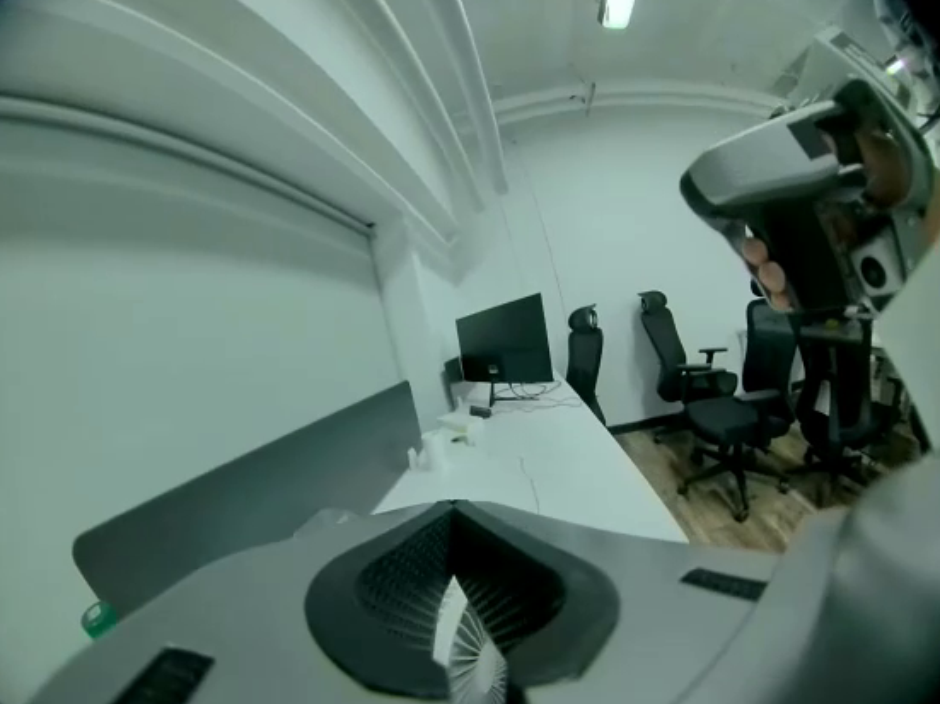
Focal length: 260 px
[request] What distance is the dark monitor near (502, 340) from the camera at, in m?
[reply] 1.146 metres
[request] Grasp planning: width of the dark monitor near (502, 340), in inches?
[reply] 13.8 inches
